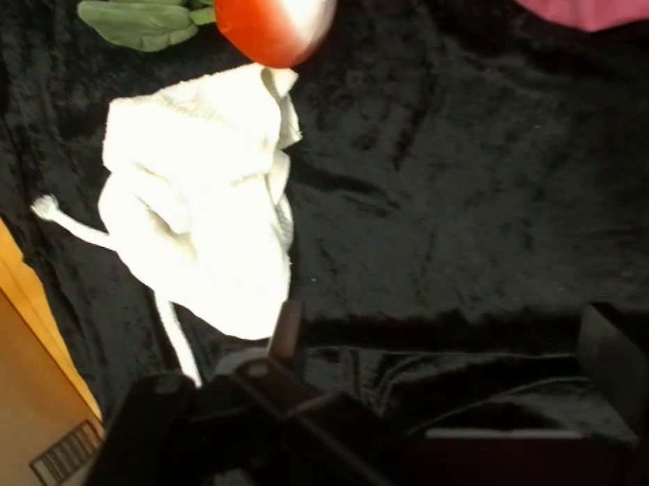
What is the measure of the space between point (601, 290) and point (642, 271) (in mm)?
29

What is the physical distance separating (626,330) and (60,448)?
22.99 inches

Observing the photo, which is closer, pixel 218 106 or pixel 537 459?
pixel 537 459

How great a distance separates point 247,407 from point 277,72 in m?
0.309

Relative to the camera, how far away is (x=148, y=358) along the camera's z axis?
1.740ft

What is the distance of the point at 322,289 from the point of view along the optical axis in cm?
43.2

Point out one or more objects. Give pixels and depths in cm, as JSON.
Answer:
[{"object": "white garment", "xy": [199, 197], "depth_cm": 40.0}, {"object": "toy", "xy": [272, 26], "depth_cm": 31.6}]

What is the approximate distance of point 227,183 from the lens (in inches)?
15.33

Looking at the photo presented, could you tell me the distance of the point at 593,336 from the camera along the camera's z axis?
14.7 cm

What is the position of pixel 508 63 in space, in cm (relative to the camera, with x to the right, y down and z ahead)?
(11.9, -11.6, 32.6)

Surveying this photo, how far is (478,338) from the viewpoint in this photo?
391 mm

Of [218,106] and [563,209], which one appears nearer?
[563,209]

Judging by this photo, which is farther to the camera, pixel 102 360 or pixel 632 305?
pixel 102 360

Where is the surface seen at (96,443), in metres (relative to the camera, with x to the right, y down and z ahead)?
(-0.254, 0.224, 0.582)

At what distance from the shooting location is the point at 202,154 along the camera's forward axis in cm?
38.3

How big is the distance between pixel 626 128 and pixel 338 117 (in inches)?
7.56

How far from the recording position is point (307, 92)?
384mm

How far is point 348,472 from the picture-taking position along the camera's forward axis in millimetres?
81
